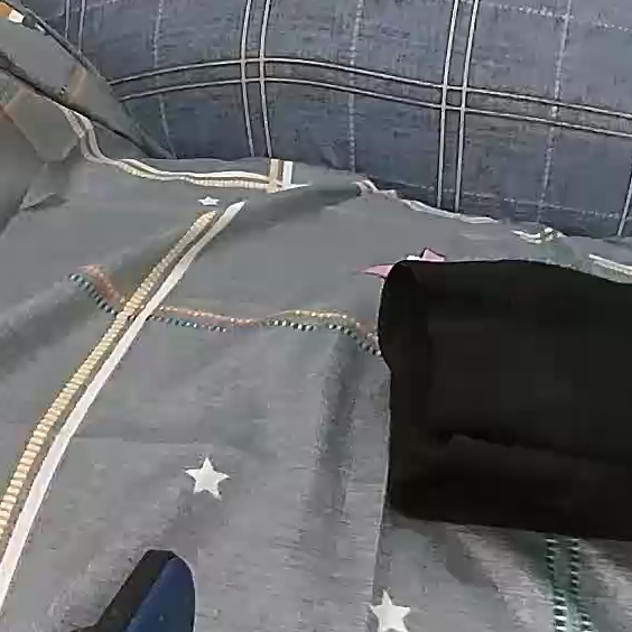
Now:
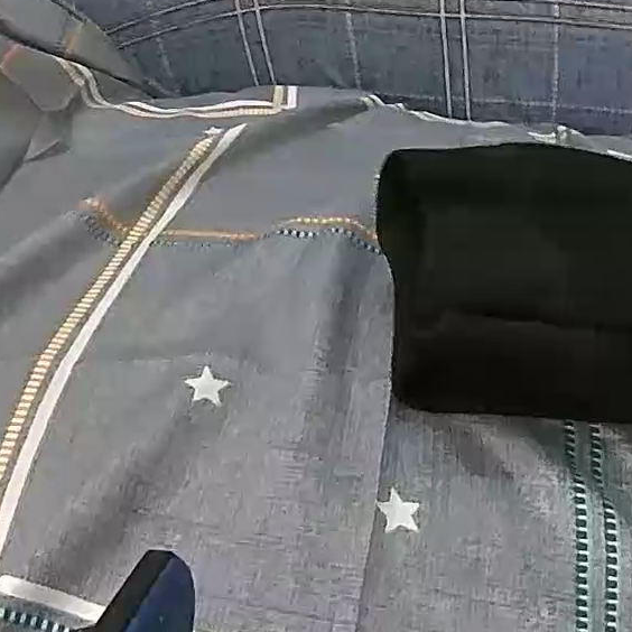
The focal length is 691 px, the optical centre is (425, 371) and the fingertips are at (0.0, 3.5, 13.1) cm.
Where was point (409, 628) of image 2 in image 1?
out of view
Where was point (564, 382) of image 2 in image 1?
[550, 499]
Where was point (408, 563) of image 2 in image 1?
out of view
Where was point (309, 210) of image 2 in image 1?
[308, 301]
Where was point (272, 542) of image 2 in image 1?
out of view
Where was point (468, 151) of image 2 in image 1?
[473, 266]
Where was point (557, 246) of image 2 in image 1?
[554, 371]
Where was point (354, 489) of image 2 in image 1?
[349, 590]
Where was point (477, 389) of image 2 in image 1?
[469, 501]
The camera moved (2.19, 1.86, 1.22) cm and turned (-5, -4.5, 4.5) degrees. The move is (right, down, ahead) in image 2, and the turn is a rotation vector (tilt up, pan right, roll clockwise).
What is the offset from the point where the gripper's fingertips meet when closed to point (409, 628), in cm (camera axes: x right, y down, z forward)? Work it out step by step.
Same point in image 1: out of view, so can't triangulate
Depth ≈ 21.2 cm
Right of the camera ≈ -0.5 cm
Down from the camera ≈ 8.3 cm
From the fingertips = (right, down, depth) - fingertips = (-0.5, 8.3, 21.2) - (0.0, 3.5, 13.1) = (-0.5, 4.8, 8.1) cm
If I closed now, would that point be between the fingertips? no
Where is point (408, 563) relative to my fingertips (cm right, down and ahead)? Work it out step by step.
Same point in image 1: out of view, so can't triangulate
Depth ≈ 22.5 cm
Right of the camera ≈ -0.6 cm
Down from the camera ≈ 6.4 cm
From the fingertips = (right, down, depth) - fingertips = (-0.6, 6.4, 22.5) - (0.0, 3.5, 13.1) = (-0.6, 2.9, 9.4) cm
If I closed now, would that point be between the fingertips? no
